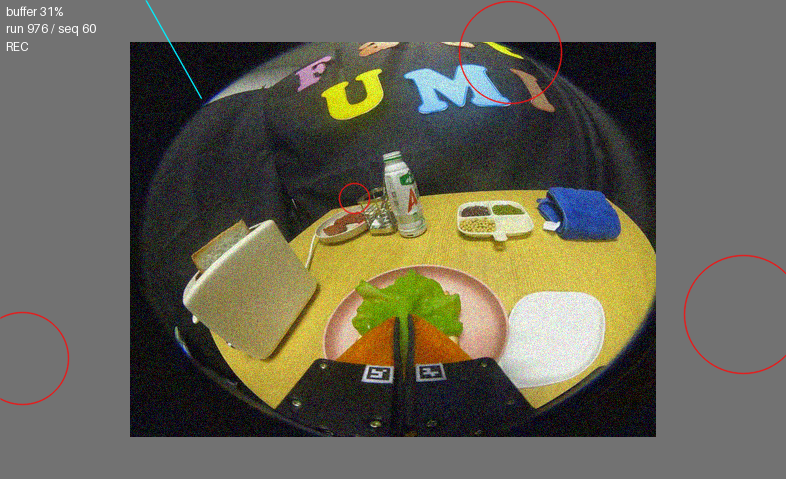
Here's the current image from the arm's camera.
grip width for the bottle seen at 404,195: 62 mm.
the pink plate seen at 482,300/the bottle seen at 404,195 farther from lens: The bottle.
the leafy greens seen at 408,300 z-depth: 156 mm.
